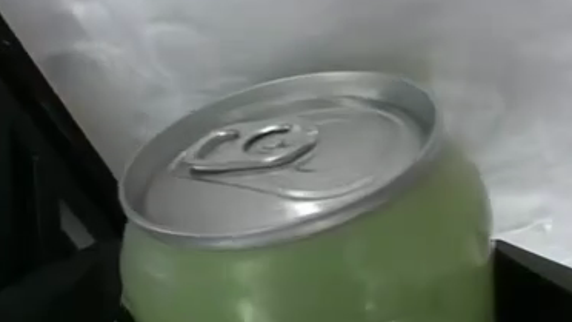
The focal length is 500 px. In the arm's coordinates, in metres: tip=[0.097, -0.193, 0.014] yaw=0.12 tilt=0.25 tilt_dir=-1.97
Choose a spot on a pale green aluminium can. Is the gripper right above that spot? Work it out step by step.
Pale green aluminium can: at (308, 261)
Where the gripper would land: (294, 259)
Gap right in the picture: about 0.003 m
Gap up in the picture: about 0.024 m
Picture right, in the arm's axes = (cos(yaw), sin(yaw)) = (cos(0.12), sin(0.12)) = (0.993, 0.120)
Picture up, in the arm's axes = (-sin(yaw), cos(yaw)) = (-0.120, 0.993)
Move = gap right * picture right + gap up * picture up = 0.003 * (0.993, 0.120) + 0.024 * (-0.120, 0.993) = (0.000, 0.024) m
Target = tip + move = (0.097, -0.193) + (0.000, 0.024) = (0.097, -0.169) m
Length of the move = sqrt(0.000^2 + 0.024^2) = 0.024 m
Lined up (within 0.02 m)? 0.024 >= 0.02, so no
